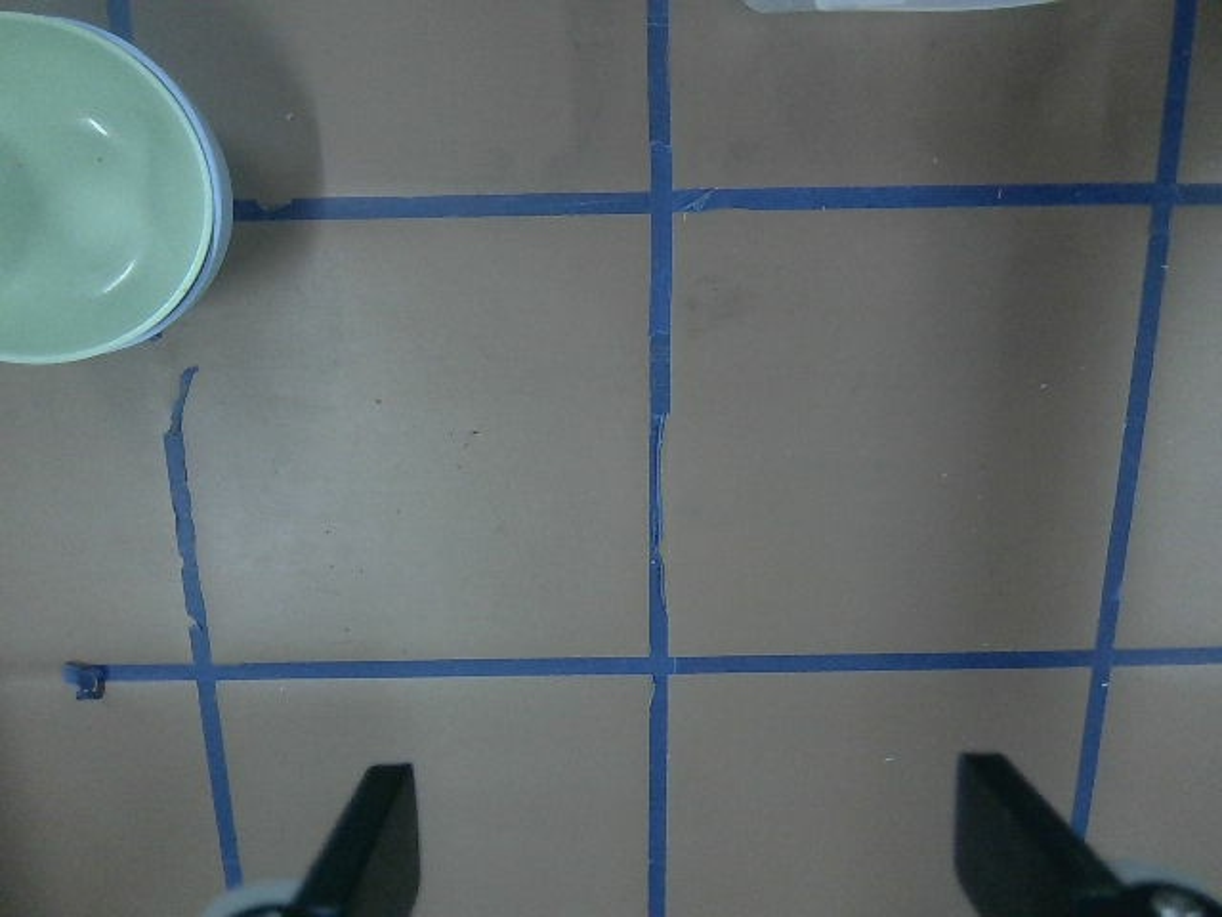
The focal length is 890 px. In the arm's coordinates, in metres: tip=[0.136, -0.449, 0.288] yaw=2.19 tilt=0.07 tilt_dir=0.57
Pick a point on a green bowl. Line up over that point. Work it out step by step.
Green bowl: at (104, 167)
Going straight down, the gripper lands at: (641, 466)
Offset right in the image ≈ -0.245 m
Offset up in the image ≈ 0.150 m
Image right, in the arm's axes = (cos(yaw), sin(yaw)) = (cos(2.19), sin(2.19)) = (-0.580, 0.814)
Image up, in the arm's axes = (-sin(yaw), cos(yaw)) = (-0.814, -0.580)
Move = offset right * image right + offset up * image up = -0.245 * (-0.580, 0.814) + 0.150 * (-0.814, -0.580) = (0.020, -0.286) m
New position = tip + move = (0.136, -0.449) + (0.020, -0.286) = (0.156, -0.735) m
Distance to move = sqrt(0.020^2 + (-0.286)^2) = 0.287 m
Lined up already (within 0.02 m)? 0.287 >= 0.02, so no
